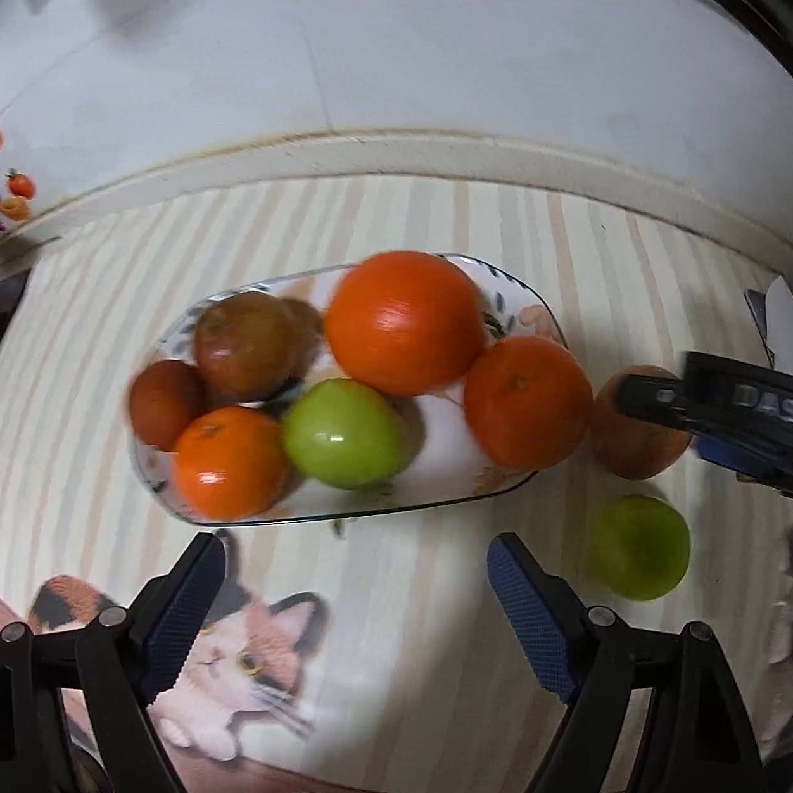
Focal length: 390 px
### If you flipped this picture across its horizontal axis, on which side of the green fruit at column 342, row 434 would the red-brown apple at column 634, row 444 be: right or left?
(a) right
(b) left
a

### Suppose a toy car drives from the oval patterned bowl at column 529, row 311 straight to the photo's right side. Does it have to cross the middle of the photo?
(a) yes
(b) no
b

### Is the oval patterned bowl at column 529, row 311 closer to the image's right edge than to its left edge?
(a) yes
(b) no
a

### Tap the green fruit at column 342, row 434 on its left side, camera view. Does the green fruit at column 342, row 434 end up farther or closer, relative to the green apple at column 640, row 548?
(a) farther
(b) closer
b

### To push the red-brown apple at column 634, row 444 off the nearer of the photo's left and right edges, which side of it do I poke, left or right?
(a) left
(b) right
a

